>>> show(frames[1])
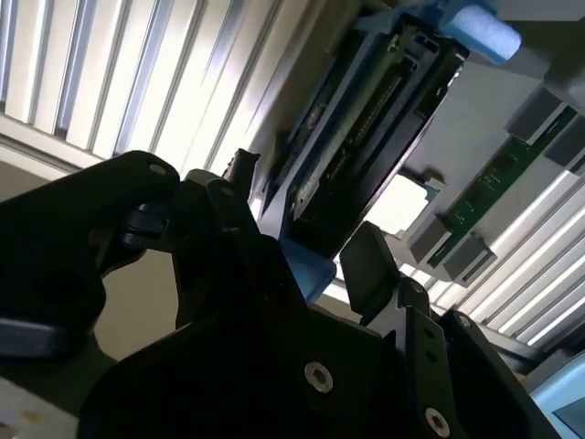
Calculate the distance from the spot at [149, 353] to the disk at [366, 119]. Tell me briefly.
Around 7.5 centimetres, point to point.
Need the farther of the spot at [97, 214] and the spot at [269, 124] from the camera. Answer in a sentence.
The spot at [269, 124] is further away.
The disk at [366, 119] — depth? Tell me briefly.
Maybe 9.6 centimetres.
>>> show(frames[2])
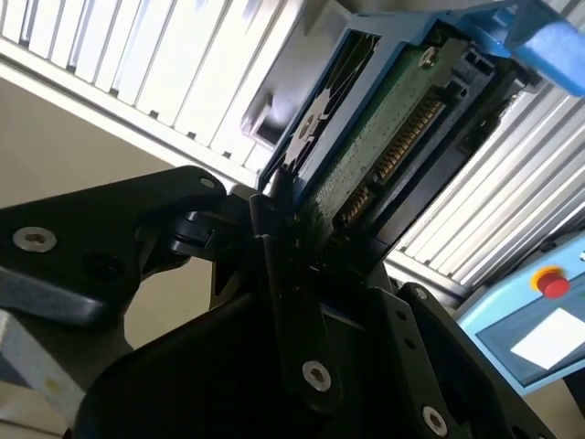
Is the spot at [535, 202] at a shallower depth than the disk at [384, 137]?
No
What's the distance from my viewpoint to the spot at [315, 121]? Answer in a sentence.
It's 16.0 centimetres away.
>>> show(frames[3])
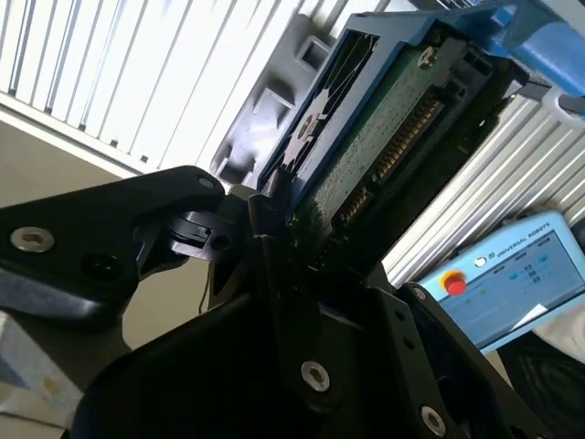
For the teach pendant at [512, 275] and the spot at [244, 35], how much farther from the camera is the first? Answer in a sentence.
My estimate is 14.5 centimetres.
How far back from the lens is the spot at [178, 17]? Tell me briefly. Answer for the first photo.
Around 21.6 centimetres.
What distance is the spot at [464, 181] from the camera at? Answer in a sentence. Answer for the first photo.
I'd say 26.0 centimetres.
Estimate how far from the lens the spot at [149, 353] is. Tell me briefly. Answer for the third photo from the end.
Around 6.5 centimetres.
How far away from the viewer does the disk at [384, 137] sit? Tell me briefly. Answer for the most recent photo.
Around 10.0 centimetres.
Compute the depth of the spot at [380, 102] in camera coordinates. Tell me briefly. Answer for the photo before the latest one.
11.2 centimetres or so.
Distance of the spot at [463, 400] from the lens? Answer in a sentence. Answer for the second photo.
I'd estimate 9.2 centimetres.
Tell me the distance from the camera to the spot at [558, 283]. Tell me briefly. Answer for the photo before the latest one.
39.2 centimetres or so.
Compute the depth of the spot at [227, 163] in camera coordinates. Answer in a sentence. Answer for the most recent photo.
The spot at [227, 163] sits about 46.4 centimetres away.
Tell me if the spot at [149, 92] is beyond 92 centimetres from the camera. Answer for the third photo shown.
No
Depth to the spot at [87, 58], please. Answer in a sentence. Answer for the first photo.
Its depth is about 23.0 centimetres.
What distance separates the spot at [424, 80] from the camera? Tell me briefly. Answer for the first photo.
Roughly 8.8 centimetres from the viewpoint.
